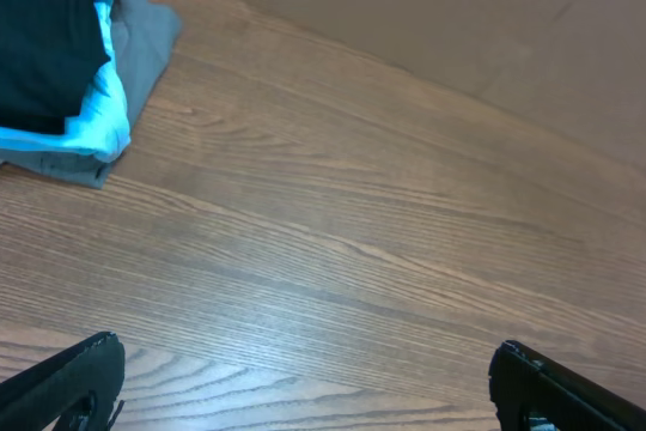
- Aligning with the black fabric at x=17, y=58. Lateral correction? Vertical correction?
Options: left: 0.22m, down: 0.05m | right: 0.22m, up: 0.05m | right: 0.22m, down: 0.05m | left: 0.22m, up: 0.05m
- left: 0.22m, up: 0.05m
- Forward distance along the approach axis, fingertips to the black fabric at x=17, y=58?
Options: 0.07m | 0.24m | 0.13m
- 0.24m
